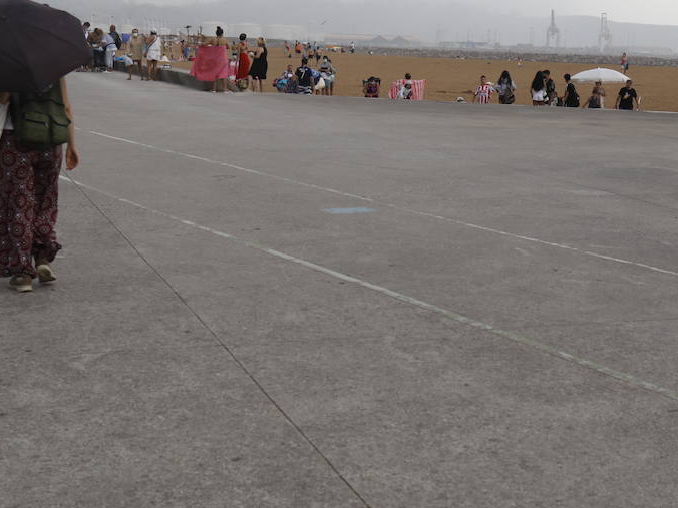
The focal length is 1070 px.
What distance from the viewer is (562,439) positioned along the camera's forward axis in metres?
4.12

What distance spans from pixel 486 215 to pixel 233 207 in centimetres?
218

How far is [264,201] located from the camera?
9681mm

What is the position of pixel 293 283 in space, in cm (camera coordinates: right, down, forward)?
(-27, 18, 667)

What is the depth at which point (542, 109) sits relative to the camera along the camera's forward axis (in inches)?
919

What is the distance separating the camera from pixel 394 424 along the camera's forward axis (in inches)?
169

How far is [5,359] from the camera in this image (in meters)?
5.15

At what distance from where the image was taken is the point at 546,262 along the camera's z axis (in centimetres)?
731

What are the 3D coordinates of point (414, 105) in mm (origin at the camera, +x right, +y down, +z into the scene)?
(1719, -3382, 24236)

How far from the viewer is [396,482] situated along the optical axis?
375cm

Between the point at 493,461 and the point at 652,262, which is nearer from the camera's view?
the point at 493,461

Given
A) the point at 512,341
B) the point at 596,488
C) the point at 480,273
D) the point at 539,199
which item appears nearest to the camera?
the point at 596,488

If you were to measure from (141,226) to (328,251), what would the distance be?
1.68m

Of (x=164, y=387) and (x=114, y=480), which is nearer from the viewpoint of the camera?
(x=114, y=480)

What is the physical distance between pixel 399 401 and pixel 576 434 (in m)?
0.77

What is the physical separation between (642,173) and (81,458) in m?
9.45

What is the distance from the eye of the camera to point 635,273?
23.0ft

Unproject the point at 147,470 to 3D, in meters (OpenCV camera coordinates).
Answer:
(-0.65, 0.74, 3.86)

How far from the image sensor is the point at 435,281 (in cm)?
673

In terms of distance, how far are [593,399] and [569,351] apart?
2.39 ft

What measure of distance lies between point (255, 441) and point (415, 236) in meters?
4.16

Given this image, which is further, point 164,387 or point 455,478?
point 164,387

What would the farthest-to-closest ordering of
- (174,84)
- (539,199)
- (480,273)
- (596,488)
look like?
1. (174,84)
2. (539,199)
3. (480,273)
4. (596,488)
